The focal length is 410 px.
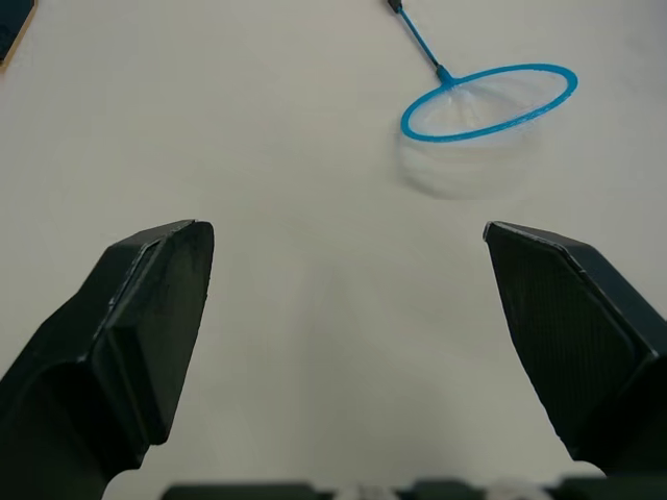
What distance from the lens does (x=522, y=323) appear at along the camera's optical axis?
0.269ft

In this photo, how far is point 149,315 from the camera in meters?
0.06

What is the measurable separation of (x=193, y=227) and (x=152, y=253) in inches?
0.64

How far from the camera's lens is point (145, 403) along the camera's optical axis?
0.06 m

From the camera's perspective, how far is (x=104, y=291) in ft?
0.20

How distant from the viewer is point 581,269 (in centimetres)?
6.6

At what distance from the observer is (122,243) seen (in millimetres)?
73

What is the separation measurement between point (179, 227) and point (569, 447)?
0.08 m

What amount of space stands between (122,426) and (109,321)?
0.02m

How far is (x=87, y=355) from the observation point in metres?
0.05

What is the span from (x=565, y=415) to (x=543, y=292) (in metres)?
0.02

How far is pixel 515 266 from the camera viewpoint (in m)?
0.08

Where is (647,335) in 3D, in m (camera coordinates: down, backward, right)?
(0.012, -0.055, 0.044)

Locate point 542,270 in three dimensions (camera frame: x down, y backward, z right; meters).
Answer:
(0.004, -0.074, 0.038)

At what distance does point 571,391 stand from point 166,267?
2.77 inches

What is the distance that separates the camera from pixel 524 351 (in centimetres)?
8.1

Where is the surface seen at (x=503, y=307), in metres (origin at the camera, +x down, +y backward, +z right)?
(0.014, -0.092, 0.039)
